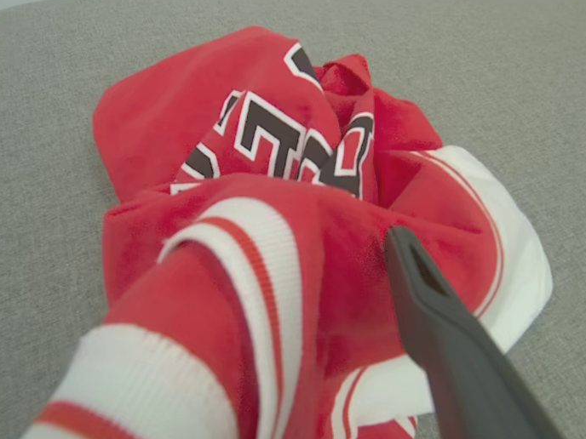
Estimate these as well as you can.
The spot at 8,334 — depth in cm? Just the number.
13.3
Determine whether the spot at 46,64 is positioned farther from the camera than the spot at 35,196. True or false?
True.
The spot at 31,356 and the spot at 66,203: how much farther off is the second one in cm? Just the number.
3.3
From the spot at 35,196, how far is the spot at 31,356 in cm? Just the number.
6.4
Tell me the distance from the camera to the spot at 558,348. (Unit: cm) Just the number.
18.4
